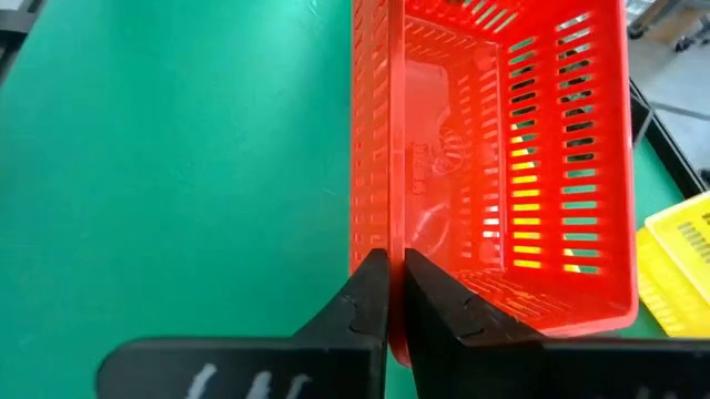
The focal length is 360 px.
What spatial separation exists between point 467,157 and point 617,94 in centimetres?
6.8

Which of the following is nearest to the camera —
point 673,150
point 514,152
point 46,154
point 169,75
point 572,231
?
point 572,231

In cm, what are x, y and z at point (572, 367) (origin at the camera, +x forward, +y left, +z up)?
(3.5, -2.1, -1.6)

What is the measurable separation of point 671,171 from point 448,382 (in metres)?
0.563

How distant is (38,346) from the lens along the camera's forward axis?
18.8 cm

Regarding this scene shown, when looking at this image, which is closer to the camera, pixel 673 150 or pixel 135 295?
pixel 135 295

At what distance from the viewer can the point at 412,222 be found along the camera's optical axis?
0.573 ft

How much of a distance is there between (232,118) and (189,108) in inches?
1.34

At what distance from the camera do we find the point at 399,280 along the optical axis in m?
0.094

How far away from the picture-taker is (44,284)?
0.661 ft

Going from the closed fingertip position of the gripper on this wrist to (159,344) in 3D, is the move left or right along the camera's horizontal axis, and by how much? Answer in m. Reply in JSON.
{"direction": "left", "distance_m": 0.030}

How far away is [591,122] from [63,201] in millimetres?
302

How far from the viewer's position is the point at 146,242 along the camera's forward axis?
0.230m

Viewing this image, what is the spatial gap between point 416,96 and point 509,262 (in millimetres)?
98

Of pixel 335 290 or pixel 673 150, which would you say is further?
pixel 673 150

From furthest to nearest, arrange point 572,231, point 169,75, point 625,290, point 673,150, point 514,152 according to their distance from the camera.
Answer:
point 673,150, point 169,75, point 514,152, point 572,231, point 625,290

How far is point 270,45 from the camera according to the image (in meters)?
0.356

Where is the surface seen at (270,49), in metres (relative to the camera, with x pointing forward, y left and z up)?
(0.353, 0.086, 0.150)

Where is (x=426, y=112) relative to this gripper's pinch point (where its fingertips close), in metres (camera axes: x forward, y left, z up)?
(0.075, -0.025, 0.064)

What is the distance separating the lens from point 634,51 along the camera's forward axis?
255.2 centimetres

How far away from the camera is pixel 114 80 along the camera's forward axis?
282mm

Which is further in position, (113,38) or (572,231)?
(113,38)

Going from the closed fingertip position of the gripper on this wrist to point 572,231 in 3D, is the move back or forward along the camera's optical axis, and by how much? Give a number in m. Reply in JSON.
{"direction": "forward", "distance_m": 0.055}

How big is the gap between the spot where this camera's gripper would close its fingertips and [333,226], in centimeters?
17.0

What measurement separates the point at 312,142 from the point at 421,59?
5.76 inches

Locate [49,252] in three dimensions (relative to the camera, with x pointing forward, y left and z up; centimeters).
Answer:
(21.0, 18.2, -3.0)

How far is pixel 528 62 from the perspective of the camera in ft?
0.627
